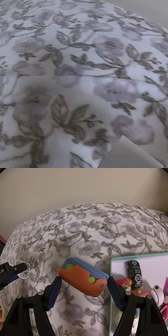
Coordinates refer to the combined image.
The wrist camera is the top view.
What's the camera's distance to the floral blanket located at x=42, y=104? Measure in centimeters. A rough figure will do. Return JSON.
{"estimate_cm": 24}
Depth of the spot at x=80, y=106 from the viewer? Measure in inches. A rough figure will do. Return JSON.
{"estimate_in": 9}
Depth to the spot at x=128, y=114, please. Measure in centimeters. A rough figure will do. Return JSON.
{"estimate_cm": 23}
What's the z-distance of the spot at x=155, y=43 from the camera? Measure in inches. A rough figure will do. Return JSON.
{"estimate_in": 14}
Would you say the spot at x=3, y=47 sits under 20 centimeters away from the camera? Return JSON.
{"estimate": false}
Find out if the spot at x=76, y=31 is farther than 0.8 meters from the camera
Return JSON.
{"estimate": false}
